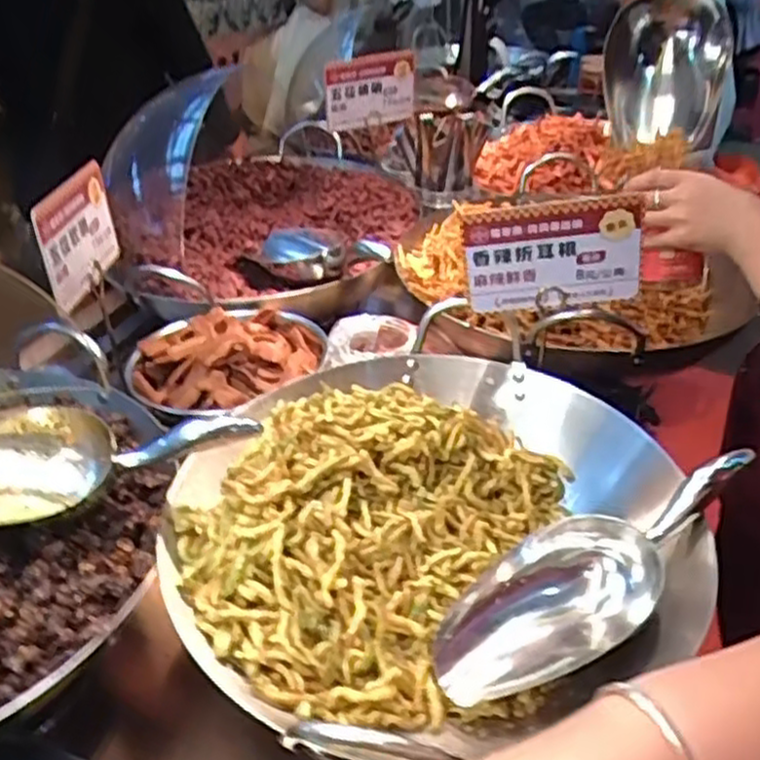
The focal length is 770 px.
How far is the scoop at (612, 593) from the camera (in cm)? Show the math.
Endpoints: (432, 650), (754, 456)
True size ≈ 26.6 cm
Size in the image = √((754 − 432)² + (650 − 456)²) = 376 px
Depth = focal length × true size ÷ size in the image = 770 × 26.6 ÷ 376 = 54.5 cm
